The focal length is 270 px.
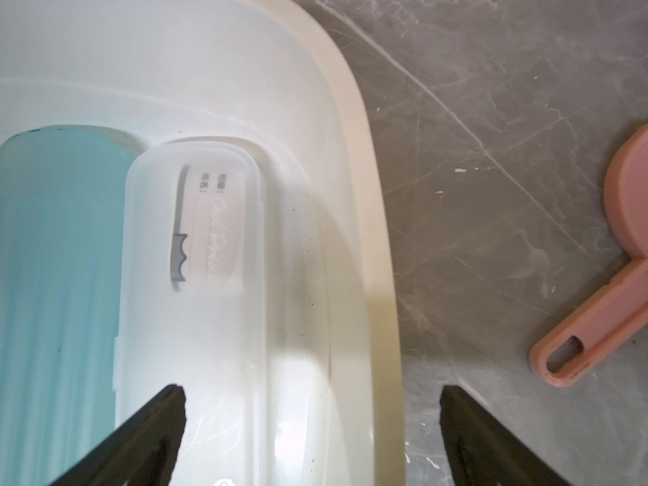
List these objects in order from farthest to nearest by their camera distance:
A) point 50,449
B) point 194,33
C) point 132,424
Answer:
point 50,449 → point 194,33 → point 132,424

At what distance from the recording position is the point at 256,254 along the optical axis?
0.475 ft

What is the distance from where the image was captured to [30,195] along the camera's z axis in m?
0.137

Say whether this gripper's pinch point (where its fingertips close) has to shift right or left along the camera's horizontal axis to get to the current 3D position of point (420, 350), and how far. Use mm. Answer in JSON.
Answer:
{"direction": "right", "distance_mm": 60}

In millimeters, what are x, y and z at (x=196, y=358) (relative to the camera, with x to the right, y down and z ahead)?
(-66, 55, 135)

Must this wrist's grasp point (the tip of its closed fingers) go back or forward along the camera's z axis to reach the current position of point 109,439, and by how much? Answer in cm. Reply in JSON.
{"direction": "back", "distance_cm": 2.8}

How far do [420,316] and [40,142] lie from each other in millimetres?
232

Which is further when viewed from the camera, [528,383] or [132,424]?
[528,383]

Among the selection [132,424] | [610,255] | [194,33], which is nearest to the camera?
[132,424]

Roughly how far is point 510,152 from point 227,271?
0.175 metres

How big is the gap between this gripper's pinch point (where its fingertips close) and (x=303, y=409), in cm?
6.3

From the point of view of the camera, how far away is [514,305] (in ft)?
0.529

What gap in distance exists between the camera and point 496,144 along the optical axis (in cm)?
17.0

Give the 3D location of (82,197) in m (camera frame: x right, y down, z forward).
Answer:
(-0.133, -0.024, 0.139)

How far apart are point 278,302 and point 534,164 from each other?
166mm

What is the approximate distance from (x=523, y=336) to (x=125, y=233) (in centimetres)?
22.6

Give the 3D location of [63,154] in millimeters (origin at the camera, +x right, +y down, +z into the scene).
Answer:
(-145, -46, 140)

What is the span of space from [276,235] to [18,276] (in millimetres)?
140

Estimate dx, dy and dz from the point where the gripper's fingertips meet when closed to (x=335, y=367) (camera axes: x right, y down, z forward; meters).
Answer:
(0.013, 0.011, 0.052)

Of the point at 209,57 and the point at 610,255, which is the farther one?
the point at 610,255

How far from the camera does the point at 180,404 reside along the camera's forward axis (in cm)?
9.2

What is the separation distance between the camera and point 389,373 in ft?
0.252

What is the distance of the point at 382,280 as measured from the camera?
3.10 inches

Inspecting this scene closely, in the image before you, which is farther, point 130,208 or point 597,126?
point 597,126

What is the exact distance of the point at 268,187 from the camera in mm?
151

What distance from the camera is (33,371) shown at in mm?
129

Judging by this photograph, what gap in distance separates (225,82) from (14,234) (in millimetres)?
141
